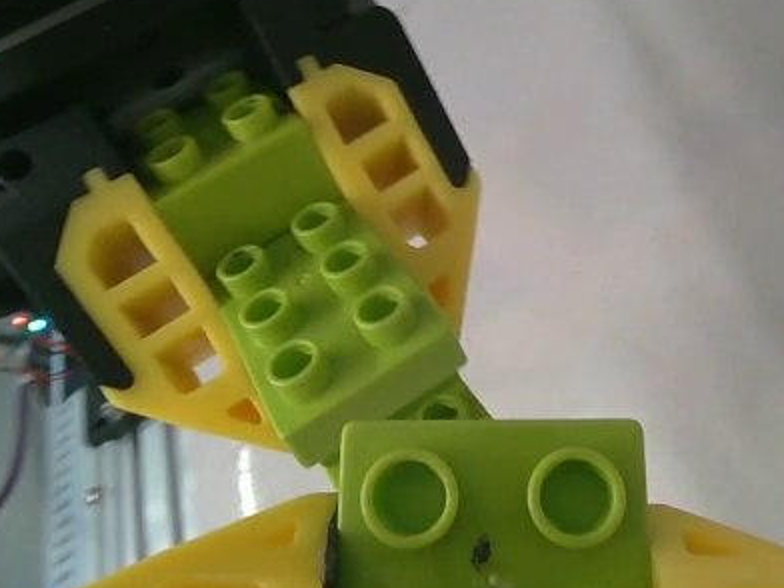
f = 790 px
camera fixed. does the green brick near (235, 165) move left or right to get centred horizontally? right
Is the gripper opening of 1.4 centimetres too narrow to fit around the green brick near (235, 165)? yes
